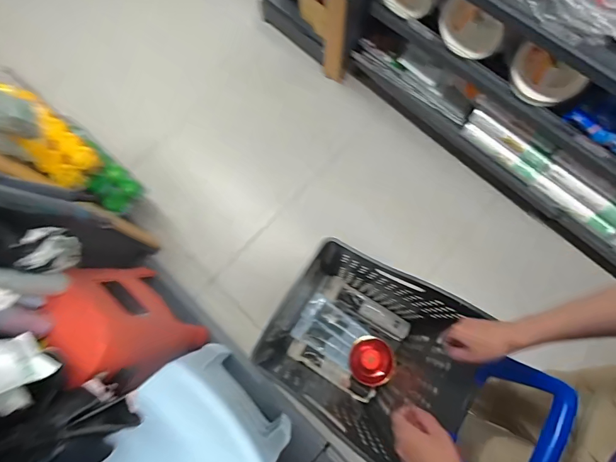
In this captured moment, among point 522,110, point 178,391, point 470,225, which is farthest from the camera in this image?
point 470,225

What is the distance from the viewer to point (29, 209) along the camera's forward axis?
706 millimetres

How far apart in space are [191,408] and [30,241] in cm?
45.9

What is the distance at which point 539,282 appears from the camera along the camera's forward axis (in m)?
1.528

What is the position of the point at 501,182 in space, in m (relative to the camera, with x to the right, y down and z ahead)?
(0.751, -0.187, 1.436)

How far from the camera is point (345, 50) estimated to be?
153.9cm

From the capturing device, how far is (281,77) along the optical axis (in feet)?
5.544

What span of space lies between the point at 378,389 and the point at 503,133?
0.994m

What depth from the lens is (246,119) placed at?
5.529ft

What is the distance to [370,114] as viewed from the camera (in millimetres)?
1648

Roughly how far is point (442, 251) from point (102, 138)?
1.549m

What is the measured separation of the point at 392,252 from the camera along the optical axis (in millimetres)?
1733

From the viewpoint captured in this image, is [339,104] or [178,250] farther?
[339,104]

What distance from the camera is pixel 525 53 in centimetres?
109.6

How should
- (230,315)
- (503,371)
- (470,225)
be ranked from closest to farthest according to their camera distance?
1. (503,371)
2. (230,315)
3. (470,225)

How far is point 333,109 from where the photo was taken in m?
1.669

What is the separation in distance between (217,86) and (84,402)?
1384 millimetres

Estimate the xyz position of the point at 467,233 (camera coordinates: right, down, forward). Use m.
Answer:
(0.686, 0.012, 1.599)

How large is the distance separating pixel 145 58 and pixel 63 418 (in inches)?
57.24

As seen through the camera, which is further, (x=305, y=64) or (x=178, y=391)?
(x=305, y=64)

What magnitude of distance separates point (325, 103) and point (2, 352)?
1.446 metres

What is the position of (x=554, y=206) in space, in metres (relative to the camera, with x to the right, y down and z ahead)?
(0.899, -0.091, 1.350)

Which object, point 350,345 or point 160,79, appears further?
point 160,79
